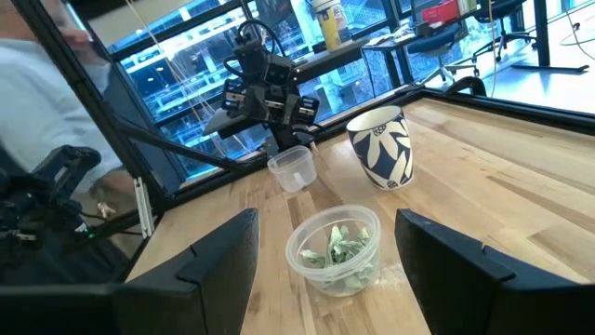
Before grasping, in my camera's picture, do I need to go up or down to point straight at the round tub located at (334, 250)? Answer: The gripper should go down.
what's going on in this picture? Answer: a gripper is reaching over a wooden tabletop with clear plastic tubs and a patterned cup on it, with robot arms and big windows behind.
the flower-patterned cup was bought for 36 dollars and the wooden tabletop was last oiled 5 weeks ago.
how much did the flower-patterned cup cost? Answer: it cost 36 dollars.
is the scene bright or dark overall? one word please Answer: bright
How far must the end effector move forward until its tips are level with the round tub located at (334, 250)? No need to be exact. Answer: About 0.18 m, forward only.
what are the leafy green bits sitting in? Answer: they're in a clear round plastic tub.
